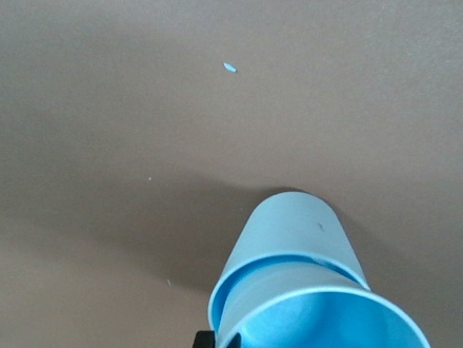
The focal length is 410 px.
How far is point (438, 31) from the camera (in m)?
0.208
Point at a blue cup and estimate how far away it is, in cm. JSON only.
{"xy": [293, 291], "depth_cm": 12.6}
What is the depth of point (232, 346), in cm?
14.5
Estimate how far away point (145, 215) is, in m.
0.258
